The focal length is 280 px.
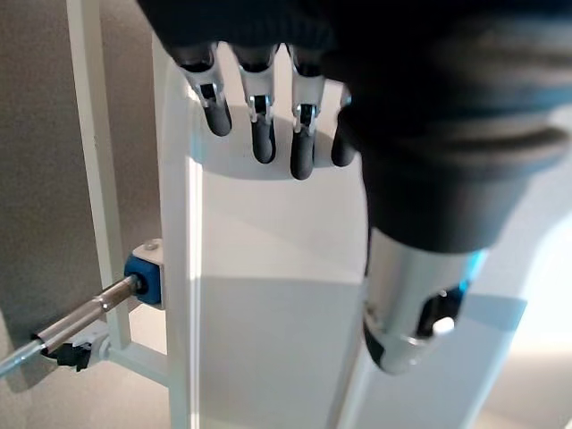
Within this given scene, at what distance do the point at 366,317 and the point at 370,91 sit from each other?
2.25 inches

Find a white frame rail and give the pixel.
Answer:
[98, 179]

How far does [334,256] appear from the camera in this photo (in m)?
0.162

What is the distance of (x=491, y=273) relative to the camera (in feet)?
0.393

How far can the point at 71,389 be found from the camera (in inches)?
21.40

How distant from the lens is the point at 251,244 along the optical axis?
0.181 m

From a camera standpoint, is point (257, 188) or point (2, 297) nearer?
point (257, 188)

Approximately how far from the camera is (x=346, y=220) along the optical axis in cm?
15.4

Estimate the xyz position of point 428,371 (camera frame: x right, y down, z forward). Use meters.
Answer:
(0.071, 0.073, 0.145)

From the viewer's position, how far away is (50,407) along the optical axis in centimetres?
51.3

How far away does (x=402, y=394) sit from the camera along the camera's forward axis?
0.493 ft

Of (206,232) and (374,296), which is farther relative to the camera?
(206,232)

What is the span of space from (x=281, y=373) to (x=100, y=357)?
0.452m

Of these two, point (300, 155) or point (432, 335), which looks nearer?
point (432, 335)

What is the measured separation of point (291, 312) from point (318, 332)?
0.069 ft

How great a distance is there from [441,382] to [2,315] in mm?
597

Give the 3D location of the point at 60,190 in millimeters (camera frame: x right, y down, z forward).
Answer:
(-387, -65, 469)

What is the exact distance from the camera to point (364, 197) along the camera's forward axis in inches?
5.79
